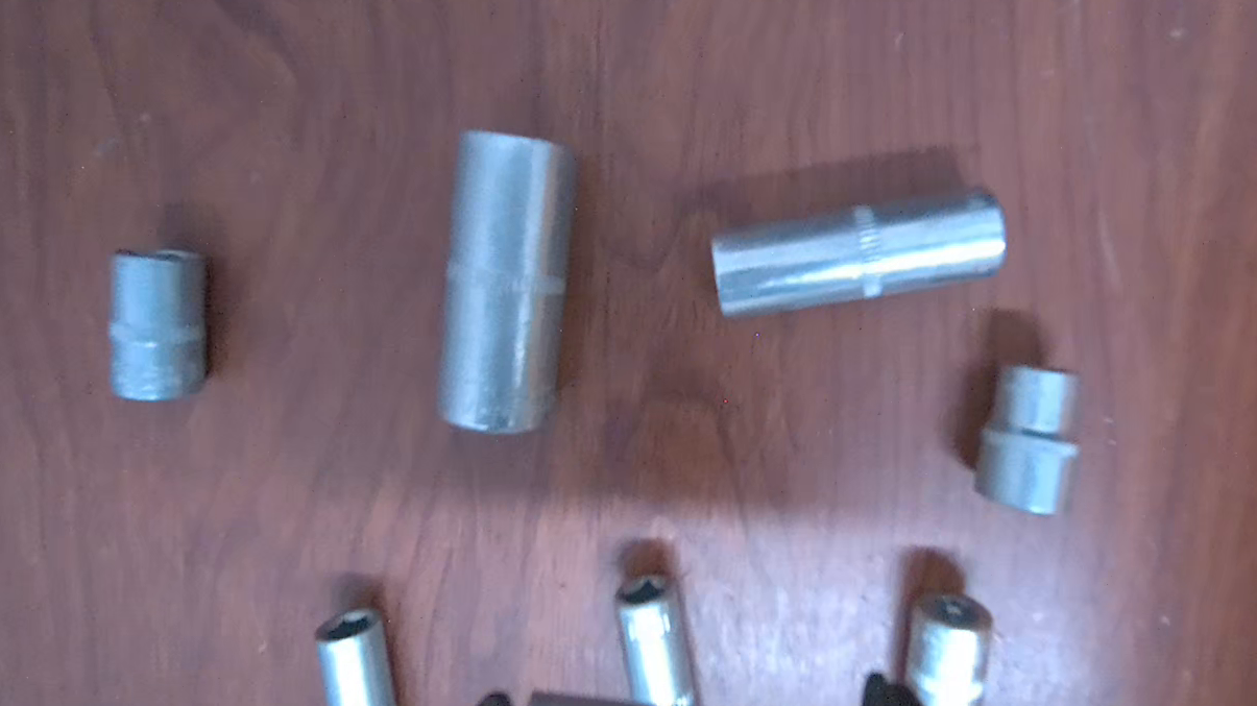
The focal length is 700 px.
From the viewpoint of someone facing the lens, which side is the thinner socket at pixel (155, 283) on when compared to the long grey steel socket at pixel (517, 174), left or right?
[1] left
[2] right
2
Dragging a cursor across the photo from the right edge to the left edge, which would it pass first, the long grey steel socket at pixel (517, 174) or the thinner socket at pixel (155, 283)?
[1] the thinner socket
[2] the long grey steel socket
2
